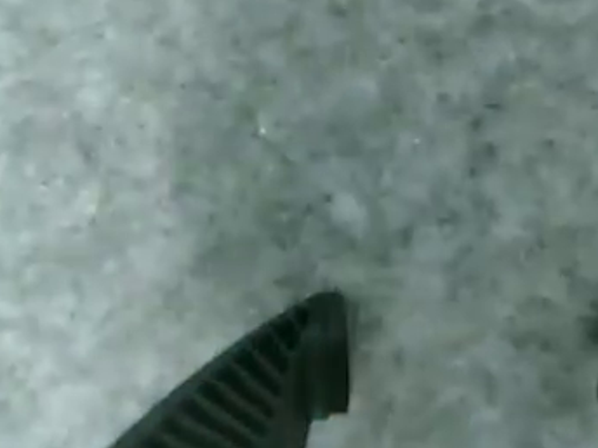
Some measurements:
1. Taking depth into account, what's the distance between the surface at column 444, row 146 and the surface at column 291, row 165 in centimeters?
2.3
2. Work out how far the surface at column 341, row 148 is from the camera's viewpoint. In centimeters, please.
11.7
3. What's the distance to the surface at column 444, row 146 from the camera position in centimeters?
11.5
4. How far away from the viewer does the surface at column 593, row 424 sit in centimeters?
12.1
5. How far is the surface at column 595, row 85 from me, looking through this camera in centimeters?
11.0
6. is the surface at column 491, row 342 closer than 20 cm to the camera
yes
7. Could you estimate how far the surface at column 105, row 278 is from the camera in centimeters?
12.6
